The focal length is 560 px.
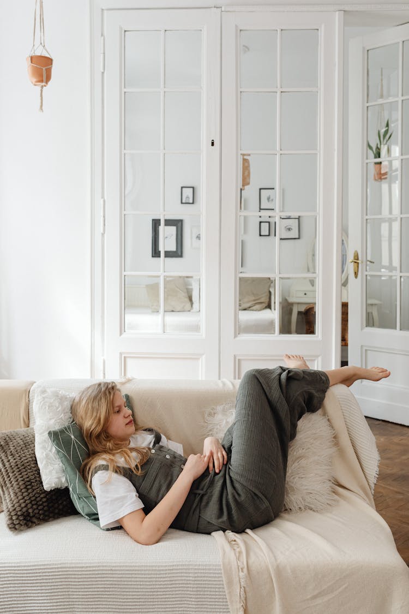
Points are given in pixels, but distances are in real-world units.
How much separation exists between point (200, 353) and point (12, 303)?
4.29 ft

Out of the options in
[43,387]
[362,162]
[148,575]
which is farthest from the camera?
[362,162]

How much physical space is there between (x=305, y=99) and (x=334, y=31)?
1.43 ft

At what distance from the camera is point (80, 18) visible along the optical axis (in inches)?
139

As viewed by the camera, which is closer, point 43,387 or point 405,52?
point 43,387

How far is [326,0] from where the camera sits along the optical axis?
341 cm

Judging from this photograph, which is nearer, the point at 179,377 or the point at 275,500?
the point at 275,500

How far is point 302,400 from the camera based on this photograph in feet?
6.19

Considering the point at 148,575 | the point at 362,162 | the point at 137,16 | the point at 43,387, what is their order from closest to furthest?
the point at 148,575 → the point at 43,387 → the point at 137,16 → the point at 362,162

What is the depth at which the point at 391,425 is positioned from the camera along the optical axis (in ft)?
13.5

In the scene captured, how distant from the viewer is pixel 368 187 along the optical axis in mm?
4211

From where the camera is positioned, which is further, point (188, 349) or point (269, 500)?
point (188, 349)

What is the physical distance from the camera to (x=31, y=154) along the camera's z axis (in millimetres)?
3633

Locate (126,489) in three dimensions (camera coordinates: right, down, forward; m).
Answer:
(-0.22, 0.53, 1.63)

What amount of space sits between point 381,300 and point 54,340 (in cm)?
235

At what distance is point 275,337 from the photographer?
354 cm

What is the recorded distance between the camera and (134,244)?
355 cm

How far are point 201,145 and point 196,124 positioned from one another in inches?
5.3

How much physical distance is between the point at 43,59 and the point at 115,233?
3.60 ft

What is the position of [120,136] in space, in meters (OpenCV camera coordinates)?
(-0.52, -1.06, 3.49)

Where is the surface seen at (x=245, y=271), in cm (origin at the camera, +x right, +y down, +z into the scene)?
(25, -22, 354)

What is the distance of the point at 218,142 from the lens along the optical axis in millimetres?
3469

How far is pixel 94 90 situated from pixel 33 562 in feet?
9.36
